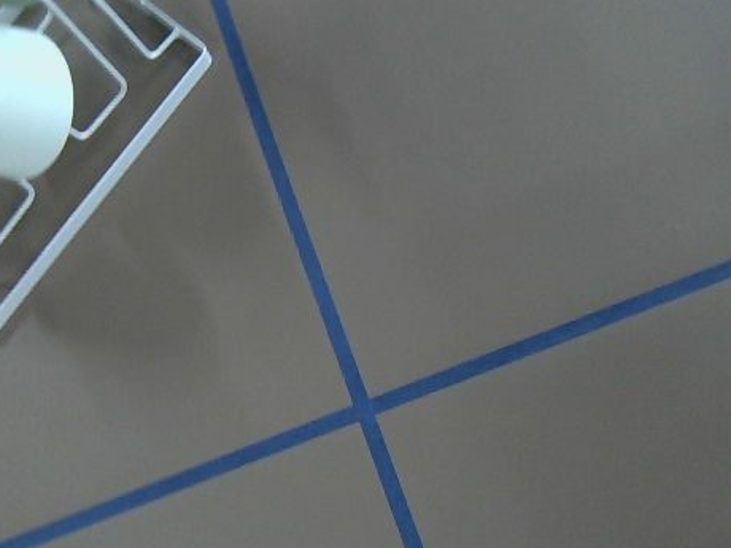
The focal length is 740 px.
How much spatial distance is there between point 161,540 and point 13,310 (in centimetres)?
16.7

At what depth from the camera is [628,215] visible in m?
0.436

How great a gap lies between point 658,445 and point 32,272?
381 mm

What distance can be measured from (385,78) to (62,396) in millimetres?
276

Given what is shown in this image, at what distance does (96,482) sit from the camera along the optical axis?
429 mm

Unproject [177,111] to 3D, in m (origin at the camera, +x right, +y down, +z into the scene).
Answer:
(-0.119, -0.102, 0.469)

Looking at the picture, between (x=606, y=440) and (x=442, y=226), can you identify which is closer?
(x=606, y=440)

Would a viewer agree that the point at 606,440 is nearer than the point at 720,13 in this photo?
Yes

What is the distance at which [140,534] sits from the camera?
422 millimetres

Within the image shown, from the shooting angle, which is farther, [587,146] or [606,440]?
[587,146]

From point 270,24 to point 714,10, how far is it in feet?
0.896

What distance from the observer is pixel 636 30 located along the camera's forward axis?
1.500 feet

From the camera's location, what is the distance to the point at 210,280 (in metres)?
0.447

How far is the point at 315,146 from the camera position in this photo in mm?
458

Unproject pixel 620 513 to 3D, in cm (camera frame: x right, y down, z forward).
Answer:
(14.1, 13.3, 40.6)

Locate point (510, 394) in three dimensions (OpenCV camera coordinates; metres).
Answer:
(0.083, 0.069, 0.422)

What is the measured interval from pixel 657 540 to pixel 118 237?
1.179 ft

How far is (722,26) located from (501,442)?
285mm

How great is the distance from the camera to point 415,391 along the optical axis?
1.398ft

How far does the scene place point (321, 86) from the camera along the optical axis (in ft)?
1.527

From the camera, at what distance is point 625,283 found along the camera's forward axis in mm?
429
